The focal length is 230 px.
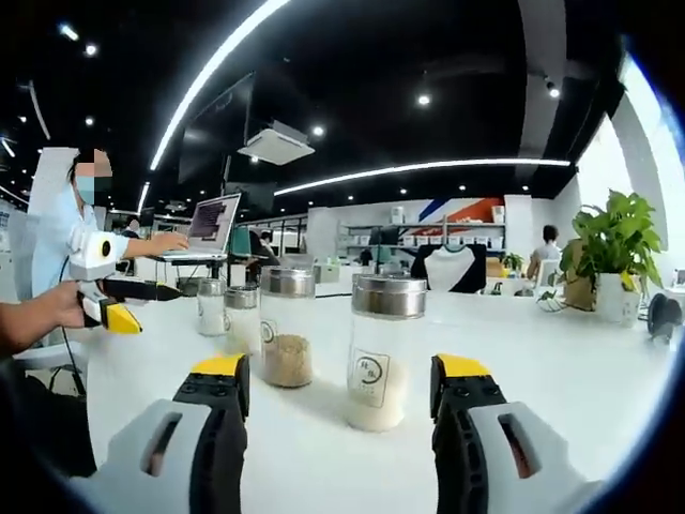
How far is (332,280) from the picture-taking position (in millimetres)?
3565

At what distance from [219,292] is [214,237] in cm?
56.7

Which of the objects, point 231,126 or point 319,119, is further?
point 319,119

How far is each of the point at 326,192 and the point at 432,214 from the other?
8.898ft

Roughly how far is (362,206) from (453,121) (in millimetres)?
3554

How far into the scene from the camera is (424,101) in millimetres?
1828

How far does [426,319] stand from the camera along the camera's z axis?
486mm

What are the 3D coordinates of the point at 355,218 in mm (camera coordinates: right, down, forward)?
(420, -984, 5912)

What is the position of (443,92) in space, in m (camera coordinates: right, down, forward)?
(1.281, -2.023, 2.032)

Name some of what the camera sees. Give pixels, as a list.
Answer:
- white table (600, 396)

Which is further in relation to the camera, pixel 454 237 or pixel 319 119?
pixel 454 237

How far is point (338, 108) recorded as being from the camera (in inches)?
106.46

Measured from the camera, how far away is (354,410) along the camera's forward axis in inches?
5.48

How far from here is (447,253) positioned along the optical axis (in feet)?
3.777

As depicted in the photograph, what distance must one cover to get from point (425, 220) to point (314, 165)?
287.7cm

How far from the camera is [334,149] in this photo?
3877 millimetres

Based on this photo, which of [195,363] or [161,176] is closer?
[195,363]

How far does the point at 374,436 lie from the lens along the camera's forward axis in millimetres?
127
